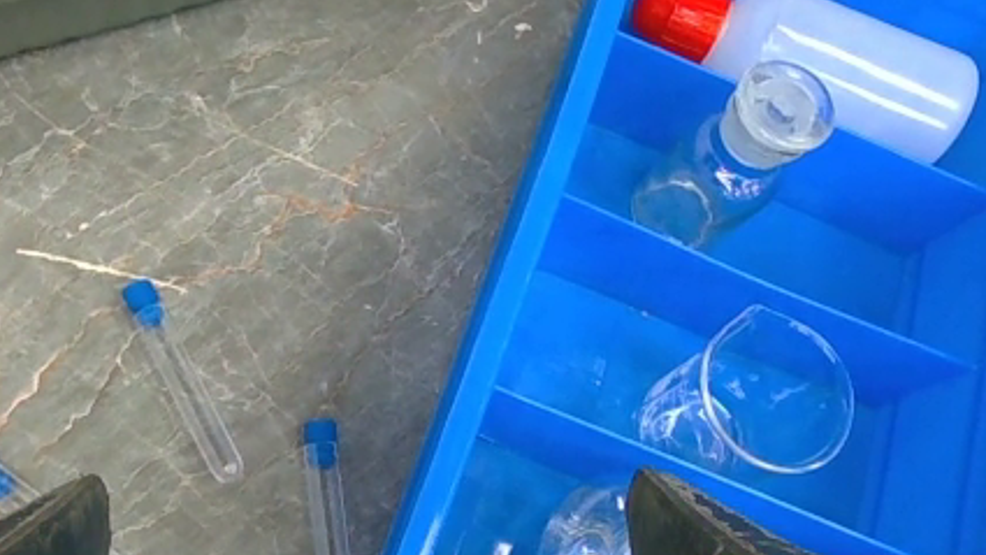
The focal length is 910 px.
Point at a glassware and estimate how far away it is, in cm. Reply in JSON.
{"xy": [718, 177], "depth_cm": 35.9}
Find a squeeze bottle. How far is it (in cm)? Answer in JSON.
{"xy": [903, 91], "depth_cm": 39.0}
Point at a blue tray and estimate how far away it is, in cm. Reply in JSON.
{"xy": [917, 265], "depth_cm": 41.2}
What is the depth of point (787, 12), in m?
0.389
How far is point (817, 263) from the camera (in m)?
0.418
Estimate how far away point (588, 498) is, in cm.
32.4
